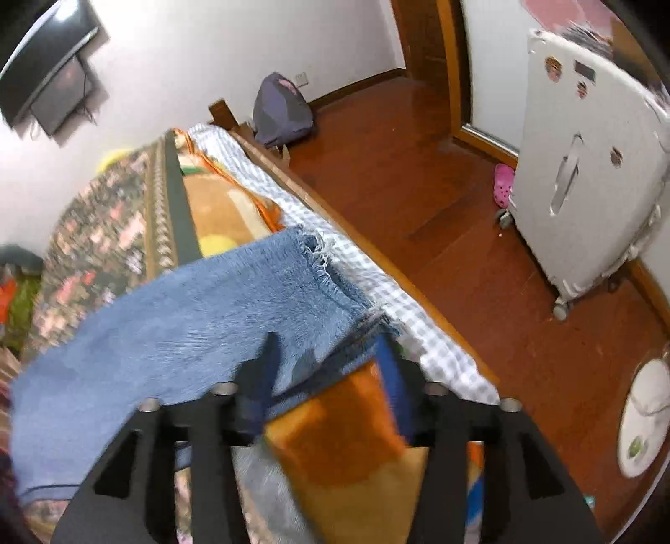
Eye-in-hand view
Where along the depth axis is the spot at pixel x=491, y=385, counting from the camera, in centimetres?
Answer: 17.9 centimetres.
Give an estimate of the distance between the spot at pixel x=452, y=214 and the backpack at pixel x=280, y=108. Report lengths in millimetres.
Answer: 1029 millimetres.
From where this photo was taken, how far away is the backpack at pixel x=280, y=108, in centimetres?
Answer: 114.3 centimetres.
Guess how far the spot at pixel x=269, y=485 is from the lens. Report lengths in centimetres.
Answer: 9.6 centimetres.
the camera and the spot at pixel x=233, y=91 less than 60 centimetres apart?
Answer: No.
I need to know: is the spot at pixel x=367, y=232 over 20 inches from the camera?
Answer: Yes.
